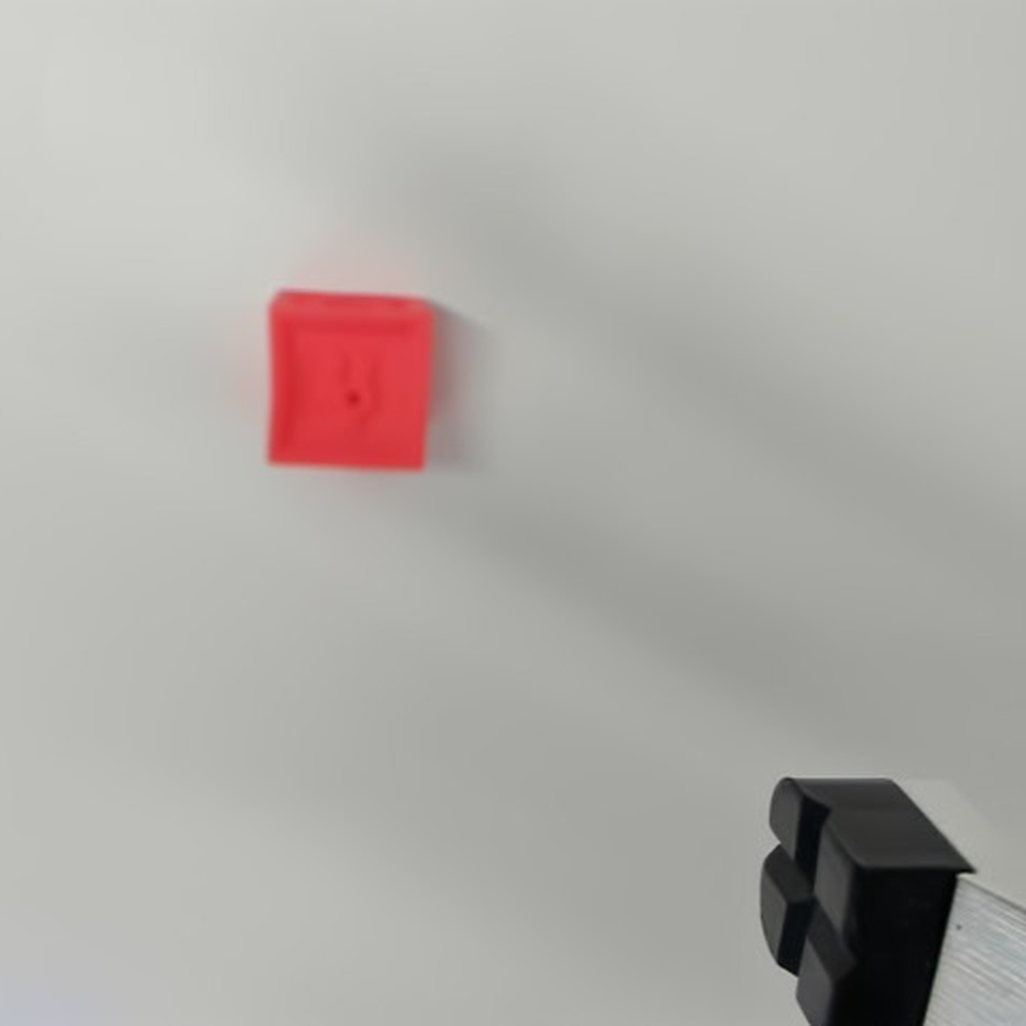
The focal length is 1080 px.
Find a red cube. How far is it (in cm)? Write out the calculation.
Pixel: (351, 353)
Opposite edges: (275, 376), (428, 384)
Size in pixels = sqrt((428 - 275)^2 + (384 - 376)^2) = 153 px
Physical size: about 5.1 cm
Distance from the camera = focal length * physical size / size in pixels = 1080 * 5.1 / 153 = 36.0 cm
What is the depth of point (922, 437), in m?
0.41
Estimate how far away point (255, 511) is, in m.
0.42
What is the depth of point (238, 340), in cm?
39.9
